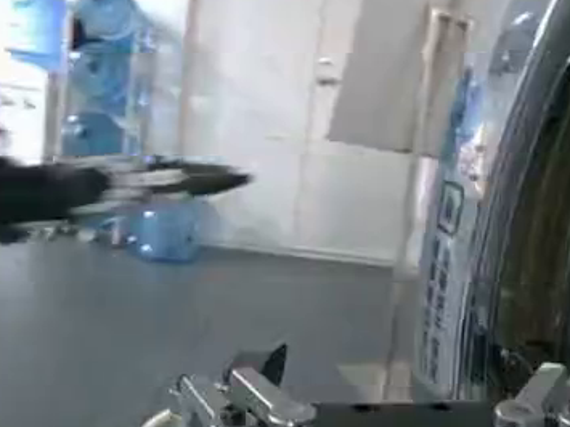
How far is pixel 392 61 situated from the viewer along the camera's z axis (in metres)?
1.365

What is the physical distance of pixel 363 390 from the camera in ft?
4.657

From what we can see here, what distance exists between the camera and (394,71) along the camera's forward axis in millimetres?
1373

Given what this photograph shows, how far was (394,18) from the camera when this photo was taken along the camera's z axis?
133.1cm

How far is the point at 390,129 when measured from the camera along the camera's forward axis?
1.415m

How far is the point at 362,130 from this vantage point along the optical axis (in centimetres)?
140.6

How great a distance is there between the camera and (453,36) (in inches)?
54.26

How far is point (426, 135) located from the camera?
4.596 feet

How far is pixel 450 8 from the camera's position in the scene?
1355 millimetres
